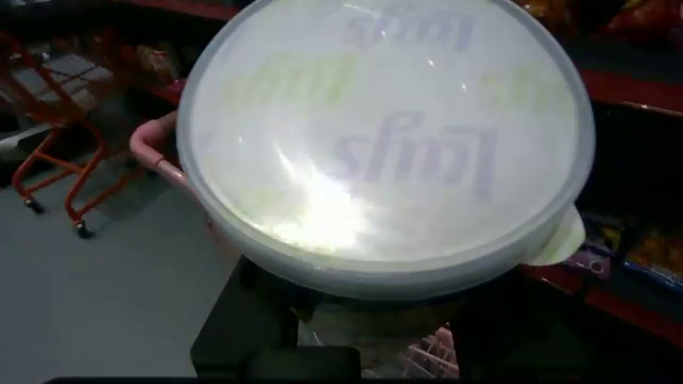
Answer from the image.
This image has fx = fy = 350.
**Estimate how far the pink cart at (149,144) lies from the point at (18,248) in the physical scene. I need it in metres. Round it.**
Around 1.57 metres, point to point.

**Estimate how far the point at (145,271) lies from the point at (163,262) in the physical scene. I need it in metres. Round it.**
Around 0.07 metres, point to point.

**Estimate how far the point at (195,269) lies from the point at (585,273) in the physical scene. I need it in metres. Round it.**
Around 1.29 metres, point to point.

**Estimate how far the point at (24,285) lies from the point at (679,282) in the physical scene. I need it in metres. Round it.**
Around 2.07 metres, point to point.

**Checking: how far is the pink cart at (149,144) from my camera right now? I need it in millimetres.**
The camera is 508 millimetres from the pink cart at (149,144).

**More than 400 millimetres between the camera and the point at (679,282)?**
yes

